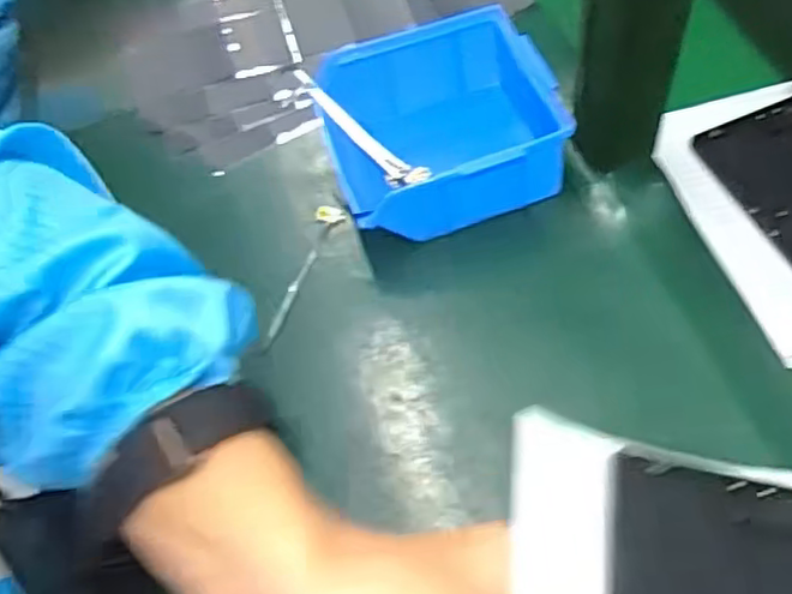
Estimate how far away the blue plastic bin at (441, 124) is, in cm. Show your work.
Edges: (331, 163), (559, 88)
Actual size ≈ 15.4 cm
Apparent size = √((559 − 331)² + (163 − 88)²) = 240 px
Focal length ≈ 770 px
Depth = focal length × actual size / apparent size = 770 × 15.4 / 240 = 49.4 cm
